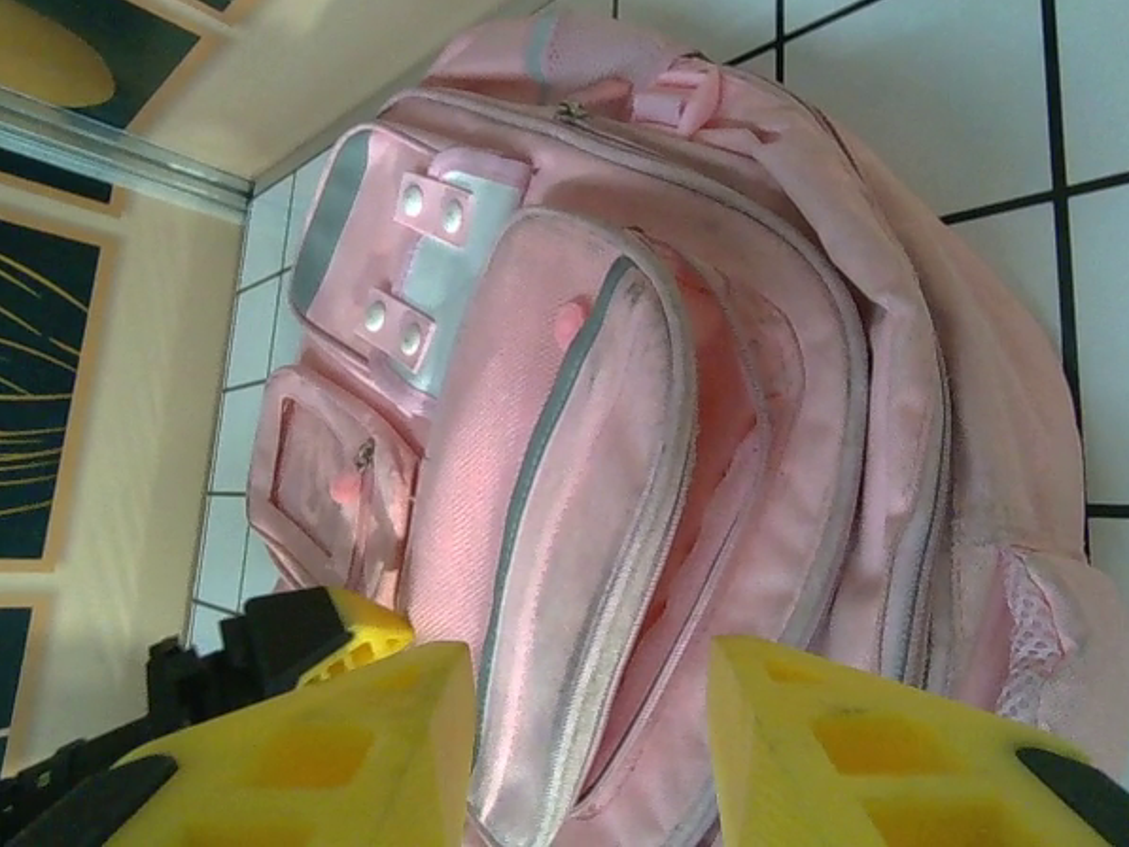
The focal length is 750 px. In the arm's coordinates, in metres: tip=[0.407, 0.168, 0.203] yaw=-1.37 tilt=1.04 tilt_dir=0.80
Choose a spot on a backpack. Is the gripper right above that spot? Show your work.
Backpack: pixel (653, 382)
Going straight down, the gripper lands at: (970, 655)
Error right in the picture ~ -0.058 m
Error up in the picture ~ 0.077 m
Picture right, in the arm's axes = (cos(yaw), sin(yaw)) = (cos(-1.37), sin(-1.37)) = (0.199, -0.980)
Picture up, in the arm's axes = (-sin(yaw), cos(yaw)) = (0.980, 0.199)
Move = error right * picture right + error up * picture up = -0.058 * (0.199, -0.980) + 0.077 * (0.980, 0.199) = (0.064, 0.072) m
Target = tip + move = (0.407, 0.168) + (0.064, 0.072) = (0.471, 0.240) m
Length of the move = sqrt(0.064**2 + 0.072**2) = 0.096 m
Lined up (within 0.02 m)? 0.096 >= 0.02, so no
